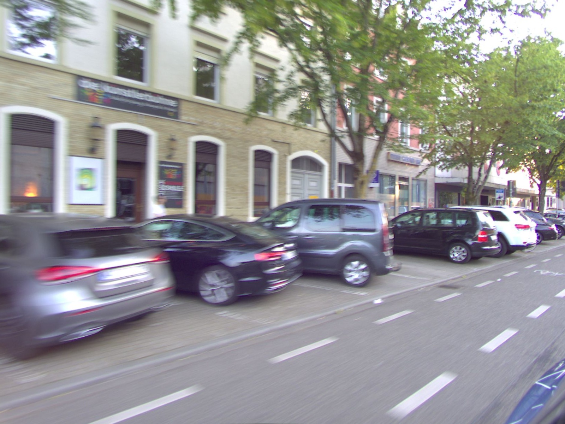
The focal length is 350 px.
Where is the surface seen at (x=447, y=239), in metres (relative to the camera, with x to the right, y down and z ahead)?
(5.15, 0.81, 11.25)

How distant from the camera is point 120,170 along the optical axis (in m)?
10.3

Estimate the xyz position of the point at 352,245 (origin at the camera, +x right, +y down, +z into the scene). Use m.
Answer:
(1.43, 0.66, 7.29)

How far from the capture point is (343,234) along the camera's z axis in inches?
290

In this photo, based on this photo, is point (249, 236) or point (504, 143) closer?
point (249, 236)

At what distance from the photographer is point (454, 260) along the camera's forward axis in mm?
11032

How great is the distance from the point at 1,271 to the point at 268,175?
1104cm

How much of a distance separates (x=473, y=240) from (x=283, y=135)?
24.7 feet

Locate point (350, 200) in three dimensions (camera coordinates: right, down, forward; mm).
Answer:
(1410, -228, 7448)

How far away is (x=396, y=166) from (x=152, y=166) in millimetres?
14078

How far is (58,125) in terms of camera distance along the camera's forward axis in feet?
28.2

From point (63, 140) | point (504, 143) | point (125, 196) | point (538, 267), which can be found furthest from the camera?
point (504, 143)

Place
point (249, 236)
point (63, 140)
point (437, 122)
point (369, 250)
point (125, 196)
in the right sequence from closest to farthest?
point (249, 236), point (369, 250), point (63, 140), point (125, 196), point (437, 122)

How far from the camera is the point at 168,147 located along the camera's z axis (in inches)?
419

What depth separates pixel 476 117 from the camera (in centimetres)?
1323

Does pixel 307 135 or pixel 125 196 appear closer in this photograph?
pixel 125 196

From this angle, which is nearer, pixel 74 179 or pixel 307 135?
pixel 74 179

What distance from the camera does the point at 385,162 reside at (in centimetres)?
1915

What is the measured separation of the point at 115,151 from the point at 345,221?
6734 millimetres

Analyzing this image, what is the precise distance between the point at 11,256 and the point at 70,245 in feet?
2.25

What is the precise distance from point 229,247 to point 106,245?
6.79 ft

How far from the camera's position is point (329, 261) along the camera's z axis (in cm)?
746

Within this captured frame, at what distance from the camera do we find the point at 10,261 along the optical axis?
353 cm
